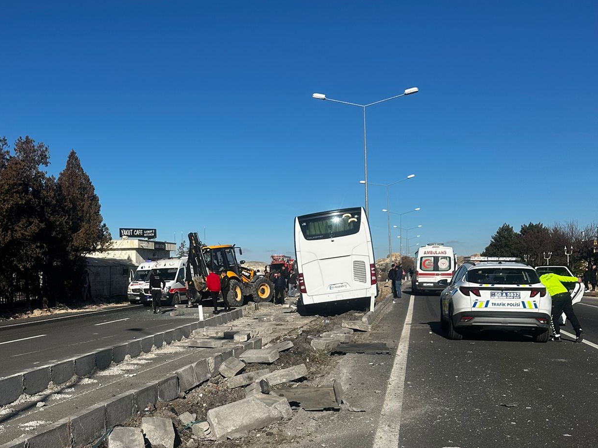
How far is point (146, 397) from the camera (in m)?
8.414
